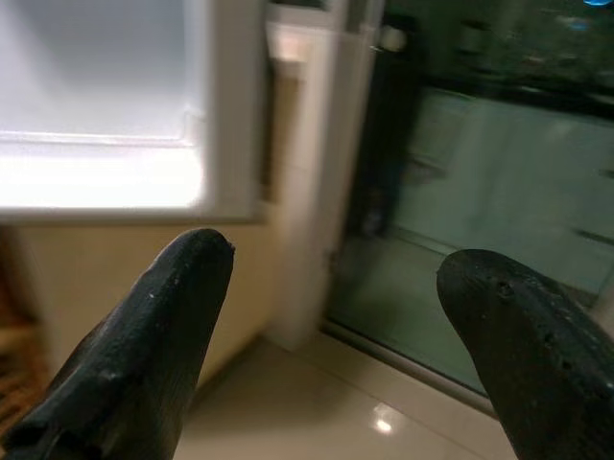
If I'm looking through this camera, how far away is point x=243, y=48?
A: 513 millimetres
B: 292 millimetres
B

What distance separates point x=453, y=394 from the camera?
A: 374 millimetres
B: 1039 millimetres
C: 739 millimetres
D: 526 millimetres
B

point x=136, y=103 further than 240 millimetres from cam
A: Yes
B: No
A

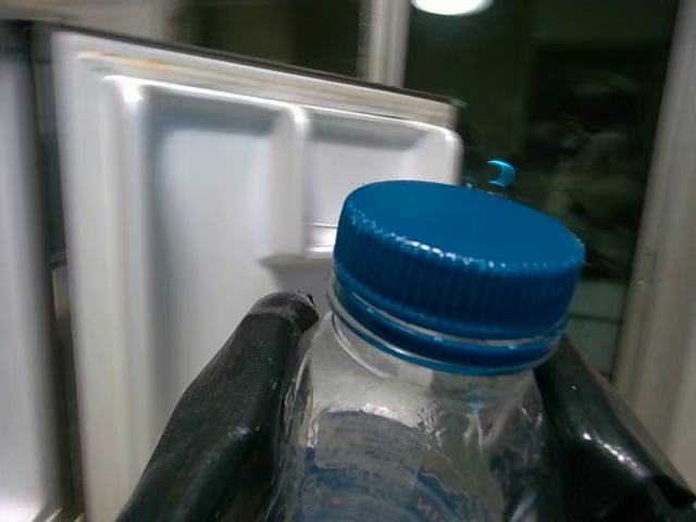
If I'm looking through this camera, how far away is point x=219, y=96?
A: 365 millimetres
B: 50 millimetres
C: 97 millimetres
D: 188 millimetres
A

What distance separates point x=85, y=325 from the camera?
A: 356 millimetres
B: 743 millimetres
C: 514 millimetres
A

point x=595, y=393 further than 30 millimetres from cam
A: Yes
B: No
A

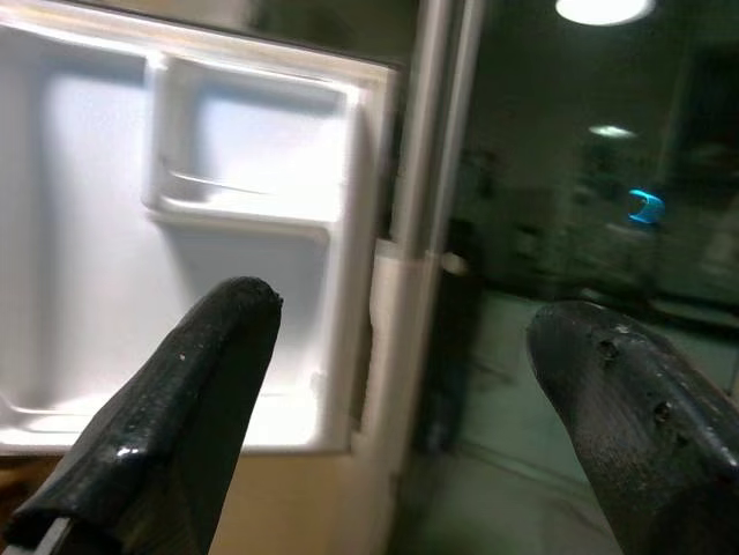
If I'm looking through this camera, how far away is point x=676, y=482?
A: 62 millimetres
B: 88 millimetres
A

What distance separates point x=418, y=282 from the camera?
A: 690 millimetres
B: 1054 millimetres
B

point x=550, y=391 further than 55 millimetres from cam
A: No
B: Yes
B

